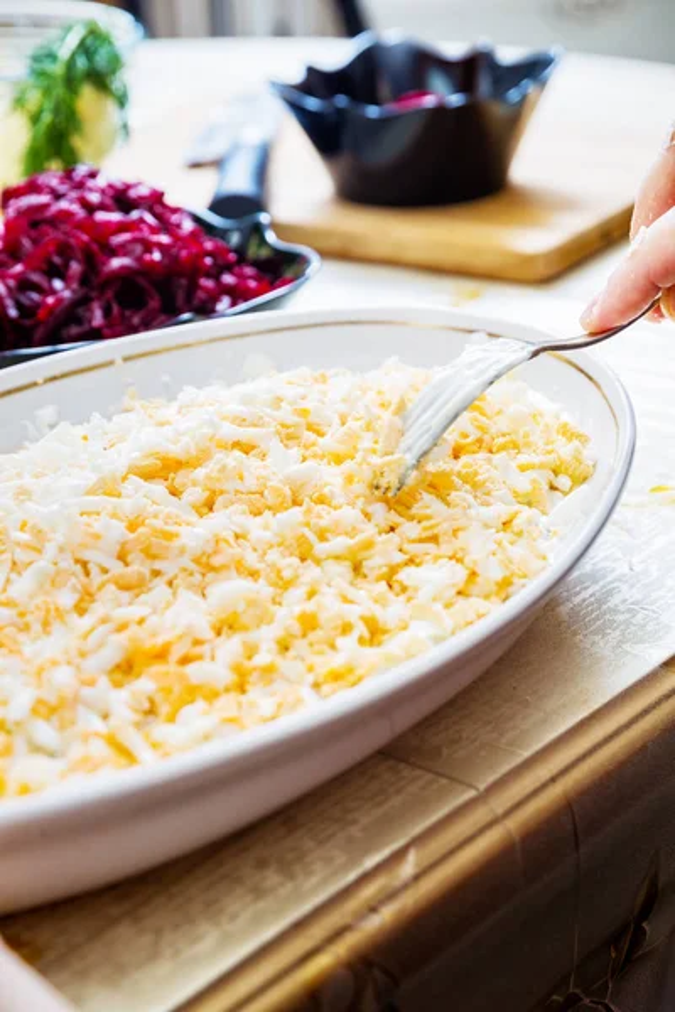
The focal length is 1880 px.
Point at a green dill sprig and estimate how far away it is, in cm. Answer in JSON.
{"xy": [64, 91], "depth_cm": 93.6}
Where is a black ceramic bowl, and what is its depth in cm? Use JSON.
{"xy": [417, 123], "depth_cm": 91.1}
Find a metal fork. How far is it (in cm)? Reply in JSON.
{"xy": [473, 387], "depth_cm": 62.6}
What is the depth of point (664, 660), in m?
0.608
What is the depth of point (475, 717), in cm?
59.1
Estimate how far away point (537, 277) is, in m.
0.889
